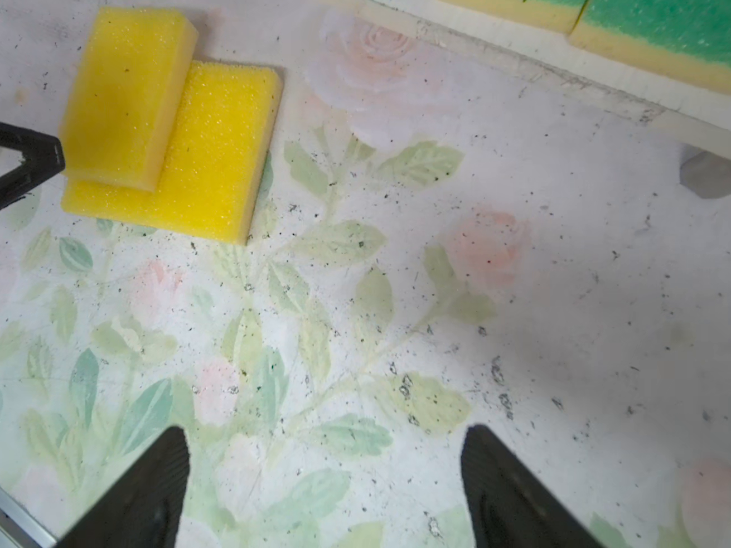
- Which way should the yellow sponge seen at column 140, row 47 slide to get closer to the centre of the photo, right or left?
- Right.
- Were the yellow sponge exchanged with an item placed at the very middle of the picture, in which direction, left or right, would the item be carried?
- Left.
